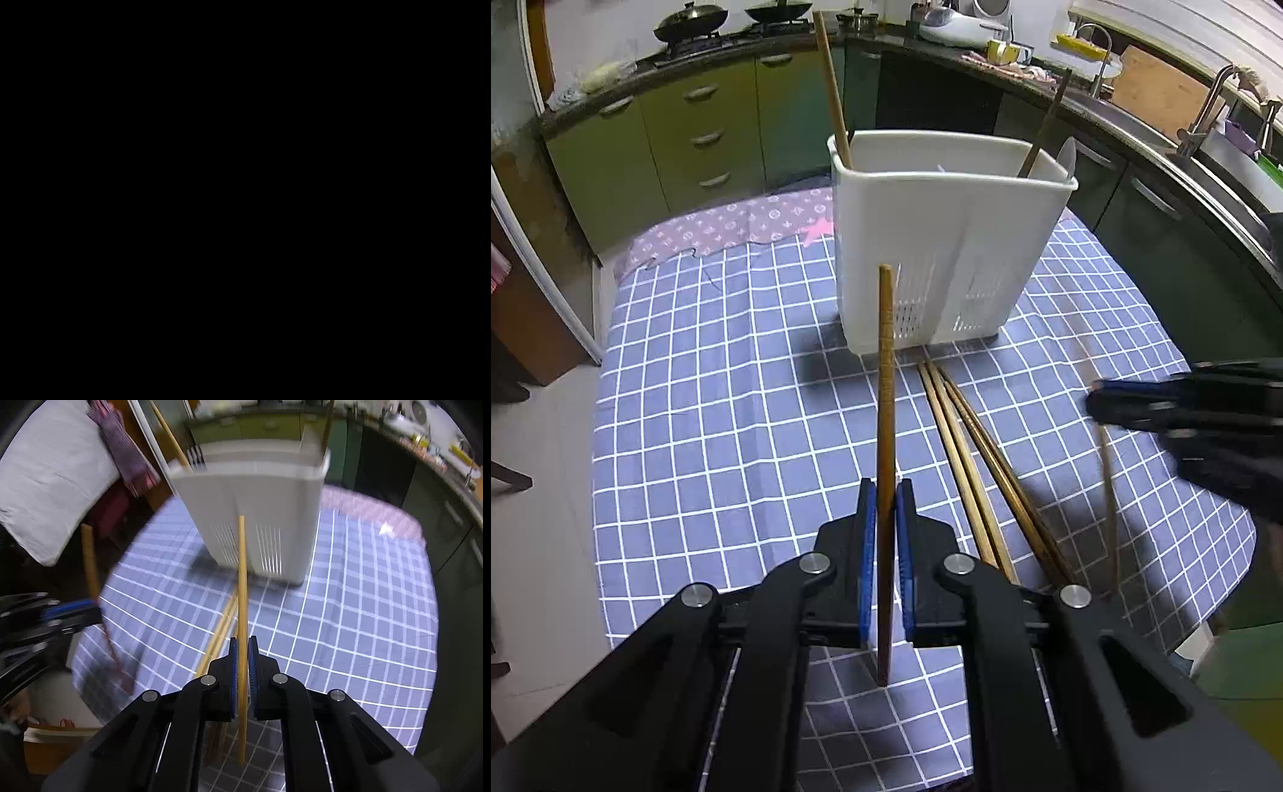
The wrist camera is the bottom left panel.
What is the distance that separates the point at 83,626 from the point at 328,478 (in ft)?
6.36

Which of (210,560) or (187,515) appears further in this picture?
(187,515)

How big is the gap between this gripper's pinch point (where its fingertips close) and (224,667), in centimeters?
3.9

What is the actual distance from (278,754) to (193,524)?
390 millimetres

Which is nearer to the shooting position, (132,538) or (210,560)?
(210,560)

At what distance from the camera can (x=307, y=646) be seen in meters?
0.20

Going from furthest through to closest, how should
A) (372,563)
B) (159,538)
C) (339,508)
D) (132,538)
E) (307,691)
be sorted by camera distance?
(132,538) > (159,538) > (339,508) > (372,563) > (307,691)

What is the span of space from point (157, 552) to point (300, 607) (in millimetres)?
271

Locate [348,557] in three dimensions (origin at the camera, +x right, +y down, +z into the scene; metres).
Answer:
(0.163, -0.062, 0.239)

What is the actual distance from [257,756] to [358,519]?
396 millimetres

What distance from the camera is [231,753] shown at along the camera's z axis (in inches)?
6.21

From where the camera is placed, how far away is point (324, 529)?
0.27 meters

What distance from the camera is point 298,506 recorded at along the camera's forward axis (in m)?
0.13

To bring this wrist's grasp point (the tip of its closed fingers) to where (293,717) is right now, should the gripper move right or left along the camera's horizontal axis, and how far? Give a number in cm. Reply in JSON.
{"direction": "right", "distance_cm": 1.8}

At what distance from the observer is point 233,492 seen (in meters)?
0.14

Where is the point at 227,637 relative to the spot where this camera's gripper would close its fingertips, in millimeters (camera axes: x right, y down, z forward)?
(-16, 9, 94)

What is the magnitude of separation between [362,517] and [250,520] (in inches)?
10.20

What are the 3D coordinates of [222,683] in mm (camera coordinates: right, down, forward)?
(-8, 39, 81)

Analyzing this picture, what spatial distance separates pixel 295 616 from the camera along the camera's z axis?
217mm

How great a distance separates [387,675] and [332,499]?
0.33m

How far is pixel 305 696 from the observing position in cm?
6.6

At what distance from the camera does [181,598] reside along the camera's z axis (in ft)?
0.86

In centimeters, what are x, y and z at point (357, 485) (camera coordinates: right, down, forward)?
(91.7, -88.5, 102.4)

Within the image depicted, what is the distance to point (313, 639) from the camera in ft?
0.66

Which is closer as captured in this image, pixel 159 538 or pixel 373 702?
pixel 373 702

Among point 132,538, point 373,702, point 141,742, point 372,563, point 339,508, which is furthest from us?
point 132,538

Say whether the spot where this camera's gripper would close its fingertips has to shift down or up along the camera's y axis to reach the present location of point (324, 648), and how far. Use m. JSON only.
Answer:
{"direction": "down", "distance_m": 0.021}
